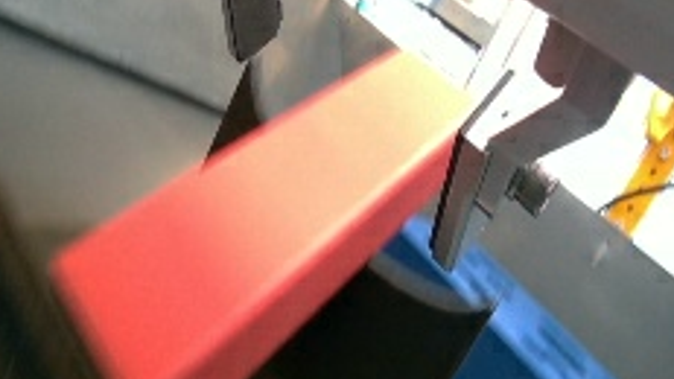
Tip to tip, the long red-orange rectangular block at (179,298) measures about 0.14 m.
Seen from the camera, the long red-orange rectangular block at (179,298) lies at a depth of 0.11 m.
